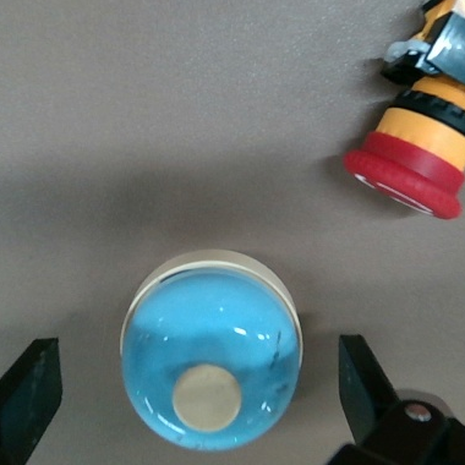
What is the Euclidean distance from the gripper fingertips to the blue bell, in millimeters? No need to be exact. Leave out the unit.
32
